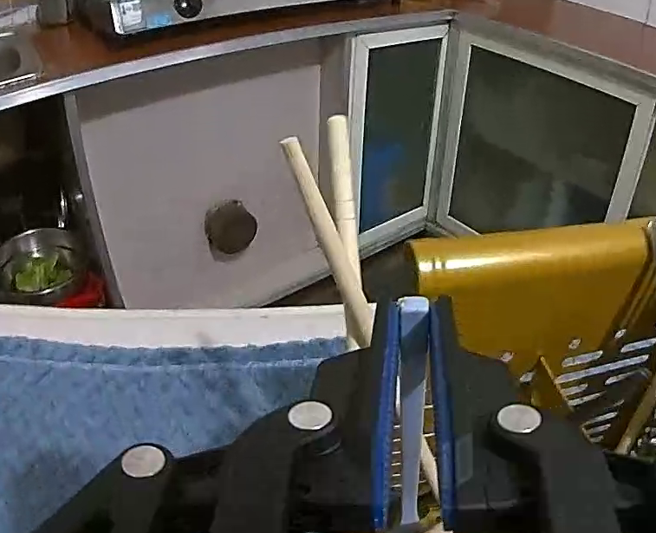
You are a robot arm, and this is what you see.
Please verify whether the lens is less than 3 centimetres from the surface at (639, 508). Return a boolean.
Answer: False
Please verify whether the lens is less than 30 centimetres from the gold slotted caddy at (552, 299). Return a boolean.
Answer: True
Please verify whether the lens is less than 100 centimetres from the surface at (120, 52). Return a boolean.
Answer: True
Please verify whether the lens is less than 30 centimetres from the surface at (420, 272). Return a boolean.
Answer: True
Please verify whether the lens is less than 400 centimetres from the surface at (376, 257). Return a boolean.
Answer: True
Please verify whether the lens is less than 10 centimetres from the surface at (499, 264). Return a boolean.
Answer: False
